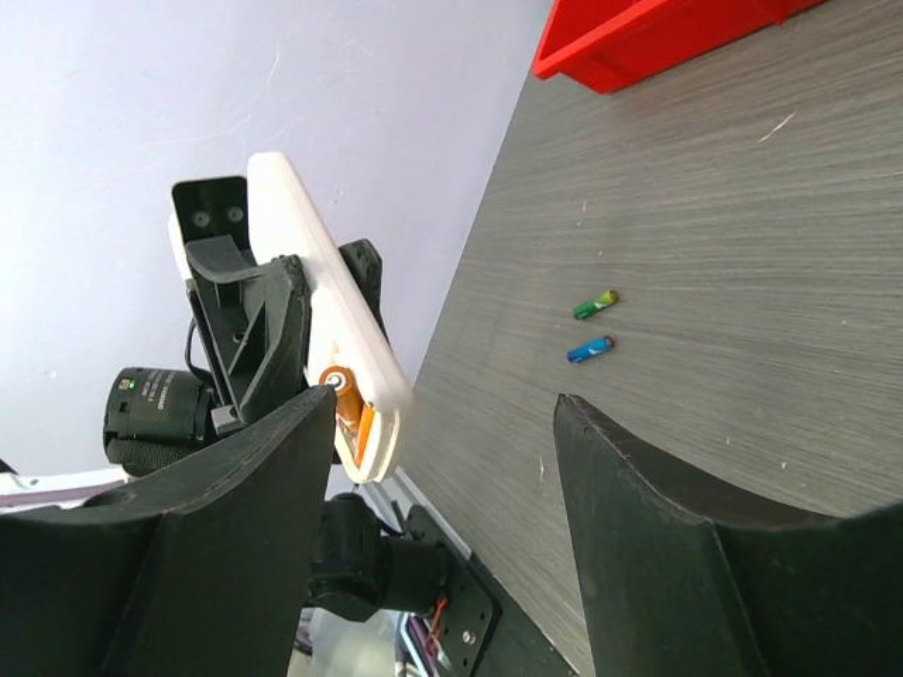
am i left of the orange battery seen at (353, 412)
Nope.
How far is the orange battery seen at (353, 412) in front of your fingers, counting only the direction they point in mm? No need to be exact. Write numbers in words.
Fifteen millimetres.
